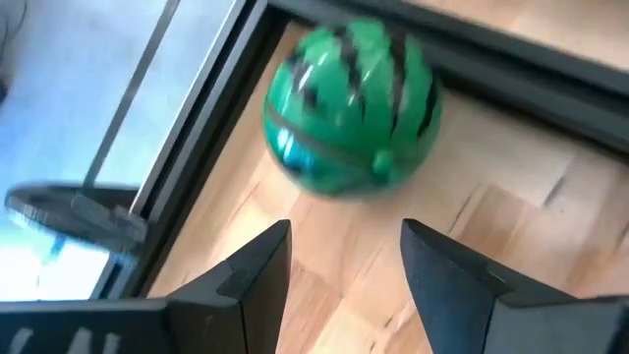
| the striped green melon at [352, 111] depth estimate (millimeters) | 96 |
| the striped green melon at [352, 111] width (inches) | 2.4 |
